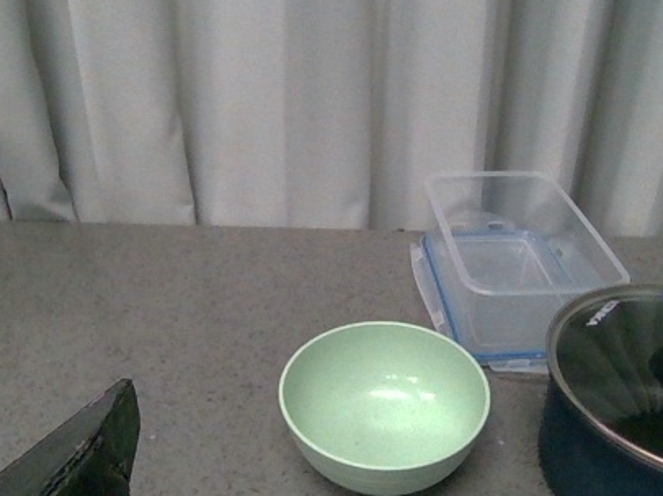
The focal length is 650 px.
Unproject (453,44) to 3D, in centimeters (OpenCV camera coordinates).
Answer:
(11.4, -19.0, 60.6)

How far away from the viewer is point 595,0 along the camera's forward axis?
0.579 meters

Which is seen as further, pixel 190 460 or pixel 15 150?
pixel 15 150

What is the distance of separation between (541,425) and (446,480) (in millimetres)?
74

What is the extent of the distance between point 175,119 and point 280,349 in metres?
0.271

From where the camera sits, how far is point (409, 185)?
2.258 feet

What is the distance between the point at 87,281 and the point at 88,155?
0.146m

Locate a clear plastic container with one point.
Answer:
(521, 250)

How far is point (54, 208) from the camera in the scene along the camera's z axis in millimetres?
712

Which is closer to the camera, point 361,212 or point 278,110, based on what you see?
point 278,110

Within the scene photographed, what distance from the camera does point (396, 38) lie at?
24.35 inches

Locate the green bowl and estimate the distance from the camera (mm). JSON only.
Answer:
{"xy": [384, 403], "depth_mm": 464}

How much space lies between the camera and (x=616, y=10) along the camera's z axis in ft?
2.012

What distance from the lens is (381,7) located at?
1.995ft

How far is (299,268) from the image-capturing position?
63.9 cm

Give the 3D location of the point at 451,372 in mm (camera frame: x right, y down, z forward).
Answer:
(83, 86, 446)

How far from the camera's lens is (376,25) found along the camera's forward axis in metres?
0.615

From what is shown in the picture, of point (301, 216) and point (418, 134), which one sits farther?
point (301, 216)

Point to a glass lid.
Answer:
(637,382)

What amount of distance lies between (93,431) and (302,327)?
0.476 m
